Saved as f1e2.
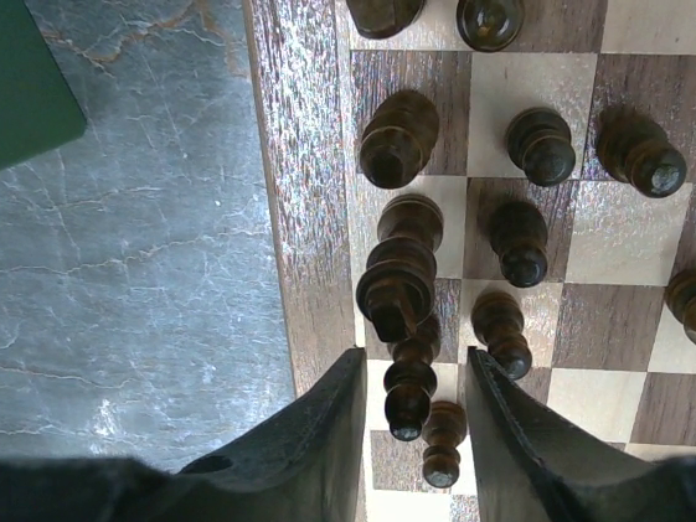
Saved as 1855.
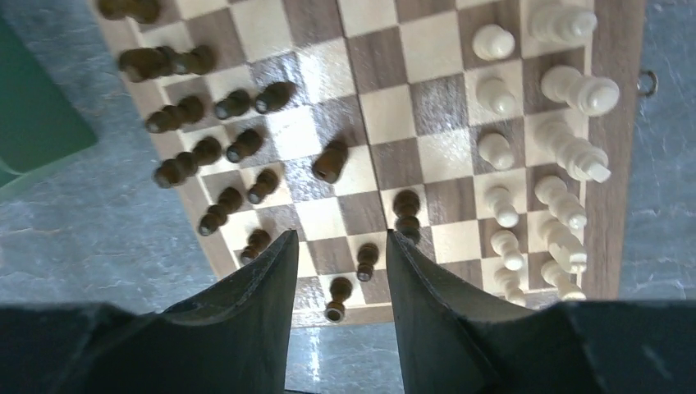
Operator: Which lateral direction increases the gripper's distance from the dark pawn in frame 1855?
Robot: right
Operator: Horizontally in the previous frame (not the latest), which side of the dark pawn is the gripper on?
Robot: left
